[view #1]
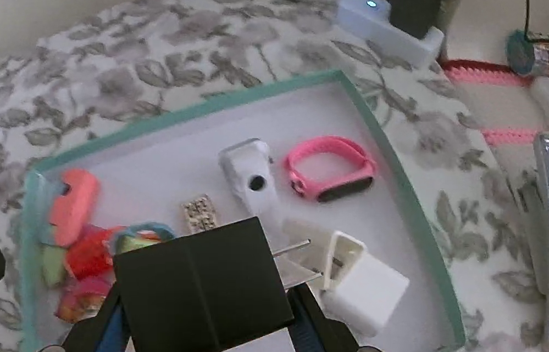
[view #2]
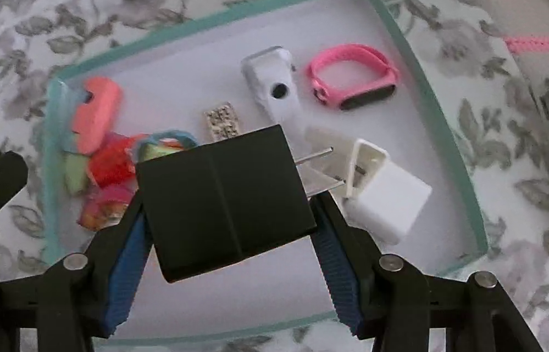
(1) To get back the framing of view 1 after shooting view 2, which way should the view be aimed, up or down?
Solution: up
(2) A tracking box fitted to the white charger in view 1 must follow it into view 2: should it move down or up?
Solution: up
